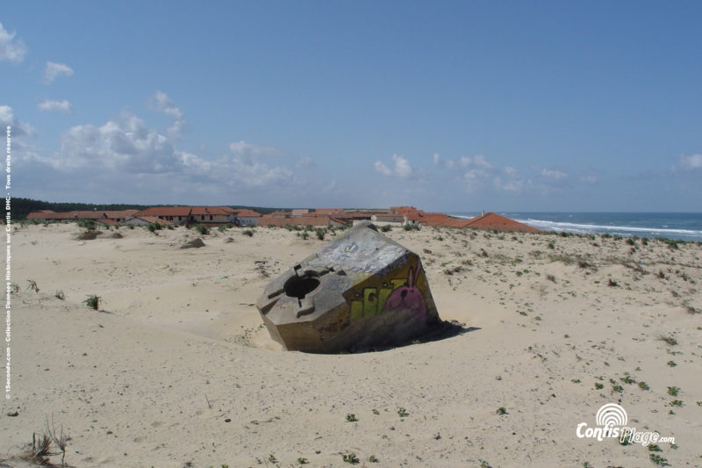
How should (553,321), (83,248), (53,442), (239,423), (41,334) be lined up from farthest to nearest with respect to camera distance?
(83,248)
(553,321)
(41,334)
(239,423)
(53,442)

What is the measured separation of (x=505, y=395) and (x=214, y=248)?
1555 cm

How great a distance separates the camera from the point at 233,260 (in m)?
18.0

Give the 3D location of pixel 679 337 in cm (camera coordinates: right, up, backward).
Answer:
(607, -191, -856)

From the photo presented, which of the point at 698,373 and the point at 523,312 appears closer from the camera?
the point at 698,373

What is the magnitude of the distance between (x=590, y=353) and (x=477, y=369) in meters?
2.26

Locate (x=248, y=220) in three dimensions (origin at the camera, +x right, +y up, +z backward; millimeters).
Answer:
(-15006, 1932, -68000)

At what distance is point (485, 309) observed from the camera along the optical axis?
11422mm

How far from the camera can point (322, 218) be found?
5366cm

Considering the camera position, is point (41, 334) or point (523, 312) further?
point (523, 312)

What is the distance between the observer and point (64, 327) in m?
6.81

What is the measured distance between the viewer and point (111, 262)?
1708 centimetres

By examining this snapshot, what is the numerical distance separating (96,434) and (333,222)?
48982 mm

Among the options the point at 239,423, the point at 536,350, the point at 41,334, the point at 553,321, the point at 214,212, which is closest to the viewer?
the point at 239,423

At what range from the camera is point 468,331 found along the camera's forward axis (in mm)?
9656

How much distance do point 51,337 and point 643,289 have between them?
1390 cm

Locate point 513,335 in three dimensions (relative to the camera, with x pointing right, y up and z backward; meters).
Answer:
(3.16, -1.98, -8.99)

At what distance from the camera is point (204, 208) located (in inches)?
2621

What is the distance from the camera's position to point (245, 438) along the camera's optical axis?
4.39m

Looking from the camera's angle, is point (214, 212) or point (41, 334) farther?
point (214, 212)

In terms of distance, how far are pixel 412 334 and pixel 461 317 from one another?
7.48 feet

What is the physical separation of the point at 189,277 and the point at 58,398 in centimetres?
1111

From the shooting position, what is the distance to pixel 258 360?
6797mm
